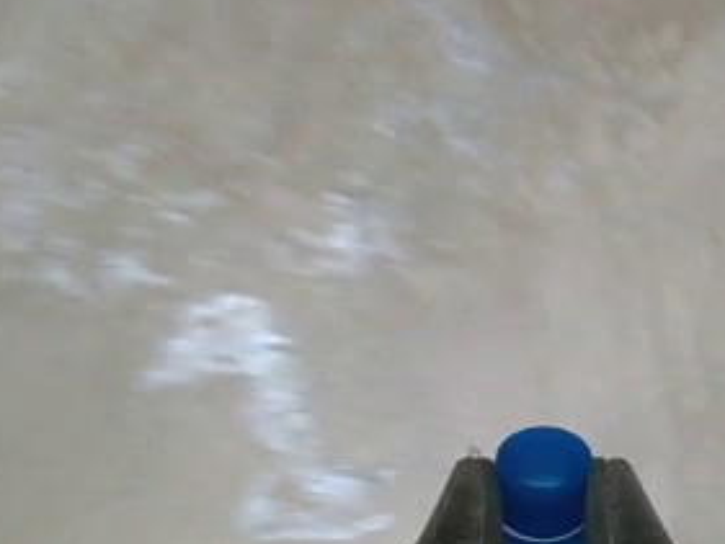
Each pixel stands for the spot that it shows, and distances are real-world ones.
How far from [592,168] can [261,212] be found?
0.065 meters

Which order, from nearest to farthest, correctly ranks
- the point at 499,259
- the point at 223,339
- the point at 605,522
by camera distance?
the point at 605,522 → the point at 499,259 → the point at 223,339

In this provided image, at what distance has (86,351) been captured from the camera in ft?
0.806

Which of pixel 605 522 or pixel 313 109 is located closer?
pixel 605 522

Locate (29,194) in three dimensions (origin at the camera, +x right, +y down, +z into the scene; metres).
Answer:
(-0.065, -0.015, 0.239)

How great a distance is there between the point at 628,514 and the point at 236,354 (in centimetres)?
13.2

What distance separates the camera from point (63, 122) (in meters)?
0.233

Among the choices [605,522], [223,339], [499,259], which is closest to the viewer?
[605,522]

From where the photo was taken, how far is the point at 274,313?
232 millimetres

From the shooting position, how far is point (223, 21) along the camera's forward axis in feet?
0.719

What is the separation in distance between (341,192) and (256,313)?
32 millimetres

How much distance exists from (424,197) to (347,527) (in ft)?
0.244

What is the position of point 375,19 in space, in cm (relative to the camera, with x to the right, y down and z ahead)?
(0.3, -4.6, 21.1)

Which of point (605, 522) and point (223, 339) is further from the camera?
point (223, 339)

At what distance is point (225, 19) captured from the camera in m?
0.219

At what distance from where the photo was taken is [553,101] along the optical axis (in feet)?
0.675

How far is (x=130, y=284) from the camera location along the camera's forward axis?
9.40 inches

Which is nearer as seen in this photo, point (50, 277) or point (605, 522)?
point (605, 522)

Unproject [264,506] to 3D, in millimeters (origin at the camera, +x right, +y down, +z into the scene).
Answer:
(-20, 51, 245)

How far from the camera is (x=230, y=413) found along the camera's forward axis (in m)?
0.241

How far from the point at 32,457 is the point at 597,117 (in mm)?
143

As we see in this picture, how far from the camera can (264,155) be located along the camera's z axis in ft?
0.734

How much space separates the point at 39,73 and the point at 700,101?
0.126 m
